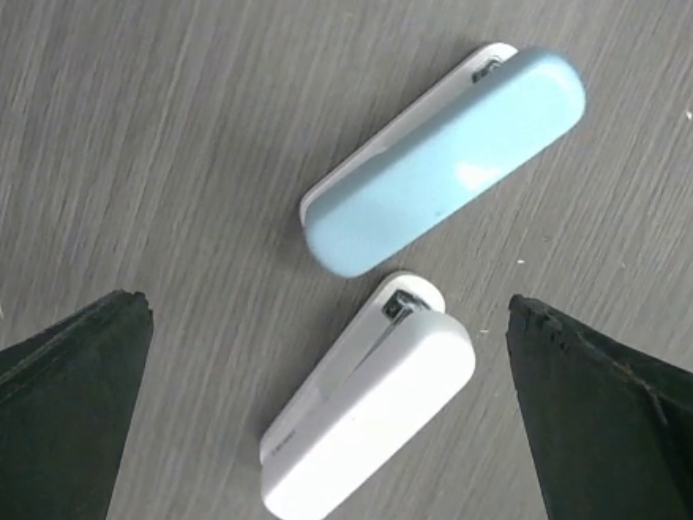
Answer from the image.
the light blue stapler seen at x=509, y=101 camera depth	19.3 centimetres.
